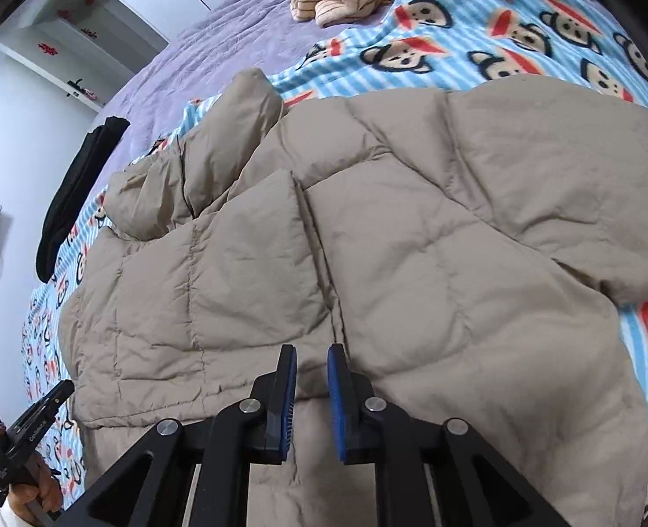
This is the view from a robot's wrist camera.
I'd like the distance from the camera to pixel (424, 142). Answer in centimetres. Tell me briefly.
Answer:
In this image, the depth of pixel (424, 142) is roughly 15.4 centimetres.
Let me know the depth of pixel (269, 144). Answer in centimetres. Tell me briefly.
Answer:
In camera coordinates, pixel (269, 144) has a depth of 20.0 centimetres.
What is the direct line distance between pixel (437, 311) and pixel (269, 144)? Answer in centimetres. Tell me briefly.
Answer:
The segment joining pixel (437, 311) and pixel (269, 144) has a length of 17.3 centimetres.
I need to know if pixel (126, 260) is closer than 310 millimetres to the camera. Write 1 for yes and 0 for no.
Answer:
1
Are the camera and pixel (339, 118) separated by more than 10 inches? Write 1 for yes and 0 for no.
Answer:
0
